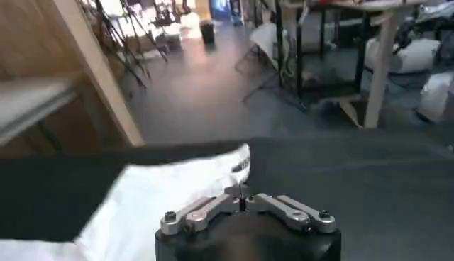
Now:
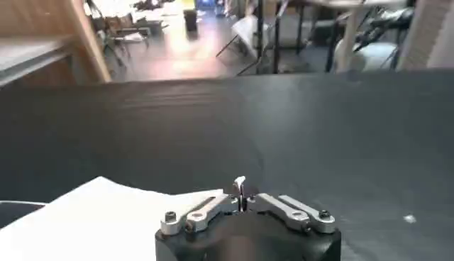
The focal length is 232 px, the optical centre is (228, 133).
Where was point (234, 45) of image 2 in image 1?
[253, 55]
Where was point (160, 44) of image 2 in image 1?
[179, 59]
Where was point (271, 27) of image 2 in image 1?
[291, 35]
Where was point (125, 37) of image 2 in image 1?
[145, 56]
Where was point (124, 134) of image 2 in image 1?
out of view
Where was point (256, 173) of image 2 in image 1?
out of view
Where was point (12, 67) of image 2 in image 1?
[15, 120]
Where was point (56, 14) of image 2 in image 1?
[66, 51]
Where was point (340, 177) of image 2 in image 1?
out of view
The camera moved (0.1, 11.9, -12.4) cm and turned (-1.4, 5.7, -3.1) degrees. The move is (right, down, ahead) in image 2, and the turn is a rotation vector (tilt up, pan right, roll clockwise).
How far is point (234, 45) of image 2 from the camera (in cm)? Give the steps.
In image 1: (253, 55)
Lens distortion: small
Corrected for the turn = (253, 55) rotated by (1.4, -5.7, 3.1) degrees = (234, 50)
Disparity in y = 50 - 45 = 5 px, too small to triangulate
Depth by eye ≈ 394.7 cm
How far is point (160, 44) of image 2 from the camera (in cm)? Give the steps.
In image 1: (179, 59)
Lens distortion: small
Corrected for the turn = (179, 59) rotated by (1.4, -5.7, 3.1) degrees = (158, 47)
Disparity in y = 47 - 44 = 3 px, too small to triangulate
Depth by eye ≈ 436.0 cm
